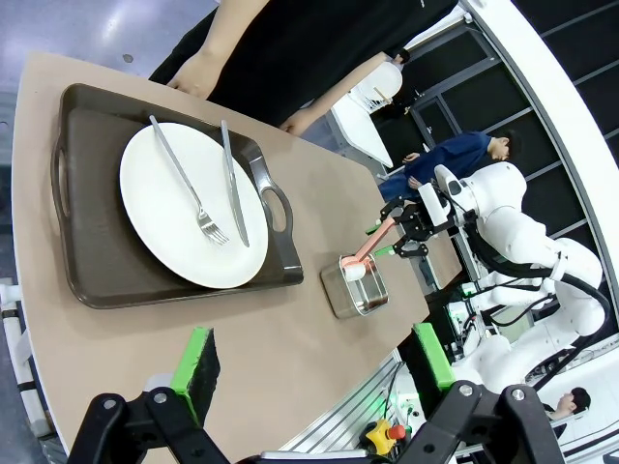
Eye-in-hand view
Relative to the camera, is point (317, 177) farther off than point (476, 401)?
Yes
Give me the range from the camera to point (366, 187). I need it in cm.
118.3
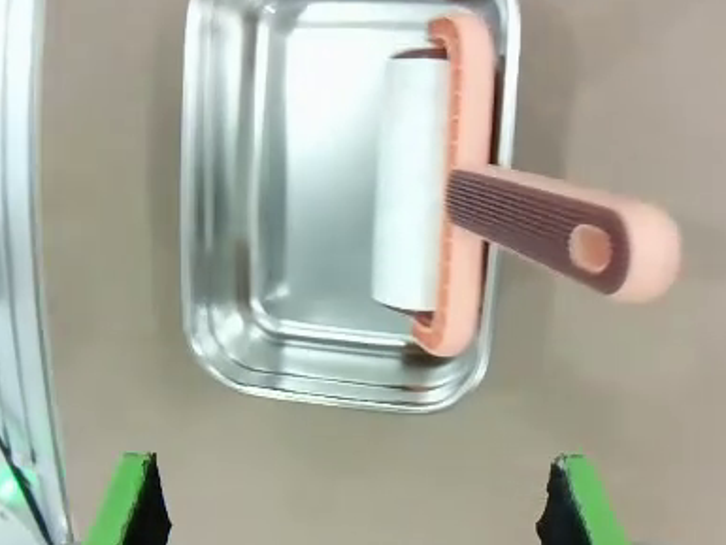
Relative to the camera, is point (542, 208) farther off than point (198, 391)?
No
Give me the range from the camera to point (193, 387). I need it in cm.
35.4
